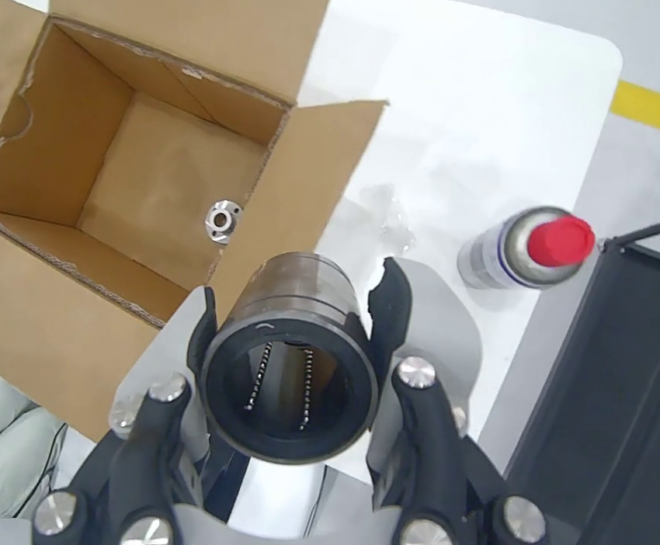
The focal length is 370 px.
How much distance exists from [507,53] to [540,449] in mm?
930

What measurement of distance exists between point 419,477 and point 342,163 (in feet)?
0.662

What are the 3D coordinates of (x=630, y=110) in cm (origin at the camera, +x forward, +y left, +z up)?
(106.2, -84.8, 45.7)

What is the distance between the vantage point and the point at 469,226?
45.6 centimetres

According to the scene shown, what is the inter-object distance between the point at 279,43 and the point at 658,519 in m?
0.869

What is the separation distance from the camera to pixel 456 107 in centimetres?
46.9

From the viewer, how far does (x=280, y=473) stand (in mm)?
723

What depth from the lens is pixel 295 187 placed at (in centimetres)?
27.5

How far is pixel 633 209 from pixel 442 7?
2.957 feet

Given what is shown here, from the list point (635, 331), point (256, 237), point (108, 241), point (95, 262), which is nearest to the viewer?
point (256, 237)

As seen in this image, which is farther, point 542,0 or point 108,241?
point 542,0

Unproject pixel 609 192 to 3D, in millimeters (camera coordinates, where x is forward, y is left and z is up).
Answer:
(1049, -772, 222)

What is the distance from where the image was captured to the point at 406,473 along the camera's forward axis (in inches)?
2.90

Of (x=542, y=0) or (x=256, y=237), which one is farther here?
(x=542, y=0)

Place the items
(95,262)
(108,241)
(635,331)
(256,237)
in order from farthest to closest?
(635,331) → (108,241) → (95,262) → (256,237)

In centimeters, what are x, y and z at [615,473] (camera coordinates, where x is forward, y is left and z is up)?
(58.8, -47.0, -33.0)

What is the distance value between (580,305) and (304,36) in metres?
1.035

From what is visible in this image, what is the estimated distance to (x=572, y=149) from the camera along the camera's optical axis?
0.445 meters

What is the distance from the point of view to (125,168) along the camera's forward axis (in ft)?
1.668

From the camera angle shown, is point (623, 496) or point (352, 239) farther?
point (623, 496)

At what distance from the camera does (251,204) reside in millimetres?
321

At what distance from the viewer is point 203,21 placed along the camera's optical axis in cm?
31.5

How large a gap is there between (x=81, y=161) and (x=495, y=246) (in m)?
0.519
